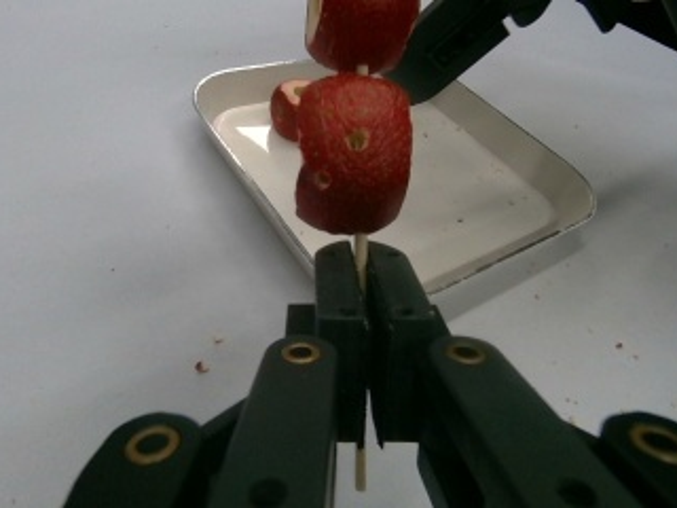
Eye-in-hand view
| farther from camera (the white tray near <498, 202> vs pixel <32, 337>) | white tray near <498, 202> |
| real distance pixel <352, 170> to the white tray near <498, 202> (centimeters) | 15.8 |
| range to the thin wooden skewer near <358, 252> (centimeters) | 9.6 |
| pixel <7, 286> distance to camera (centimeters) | 14.1 |
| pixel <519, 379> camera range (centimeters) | 6.5 |
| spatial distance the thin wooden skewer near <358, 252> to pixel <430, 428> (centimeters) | 3.8 |
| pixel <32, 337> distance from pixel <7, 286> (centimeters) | 2.3 |
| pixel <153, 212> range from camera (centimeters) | 17.5 |
